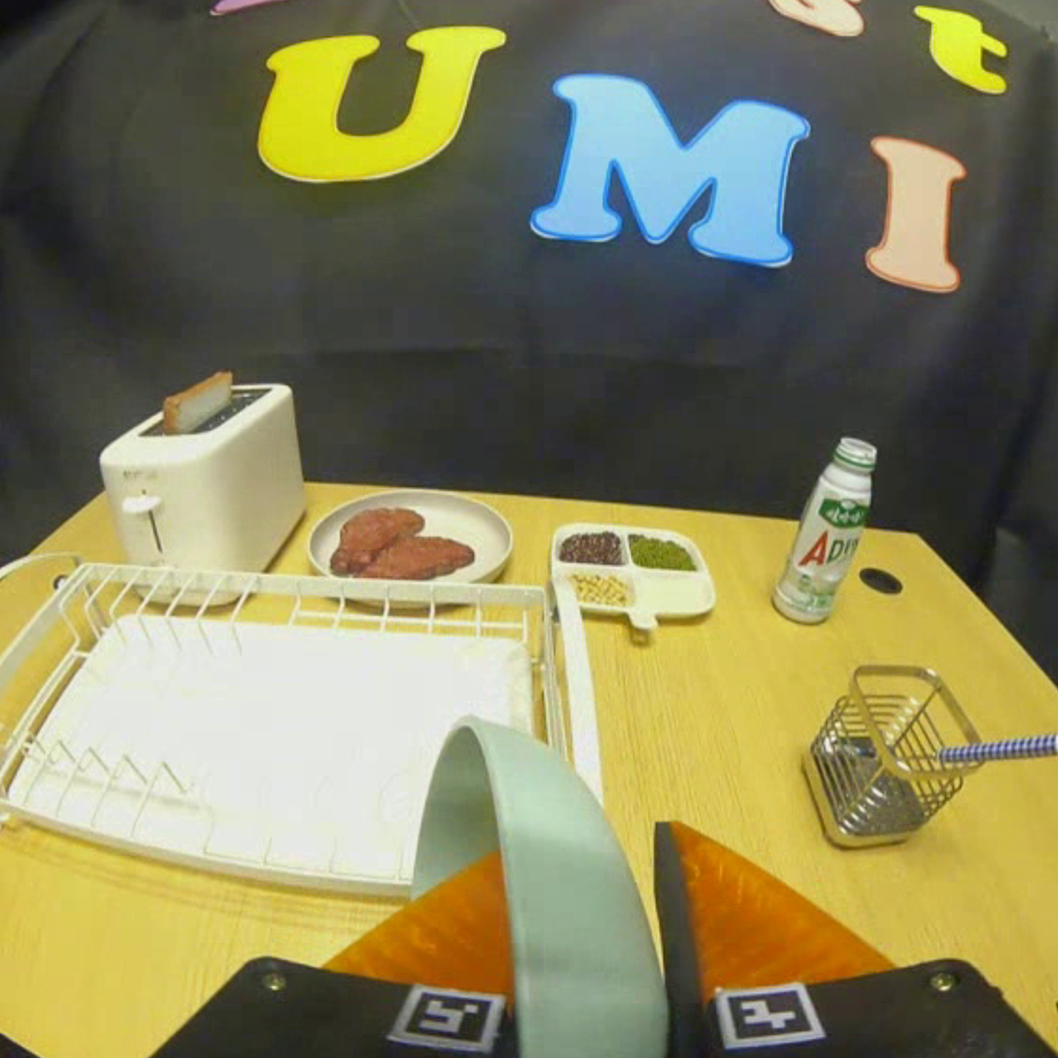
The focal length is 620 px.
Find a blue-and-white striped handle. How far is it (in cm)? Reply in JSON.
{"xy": [1000, 749], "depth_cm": 29.0}
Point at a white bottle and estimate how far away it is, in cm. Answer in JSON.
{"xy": [828, 535], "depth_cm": 52.9}
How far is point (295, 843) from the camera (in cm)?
29.4
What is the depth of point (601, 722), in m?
0.435
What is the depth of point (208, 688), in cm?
38.8
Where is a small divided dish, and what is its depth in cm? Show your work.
Position in the image: (633, 569)
Endpoints: (552, 572), (712, 585)
Span in pixels = sqrt((712 - 552)^2 + (585 - 572)^2) = 161 px
Physical span ≈ 15.6 cm
Distance from the camera = focal length * physical span / span in pixels = 620 * 15.6 / 161 = 60.1 cm
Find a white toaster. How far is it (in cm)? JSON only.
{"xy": [208, 478], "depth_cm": 39.5}
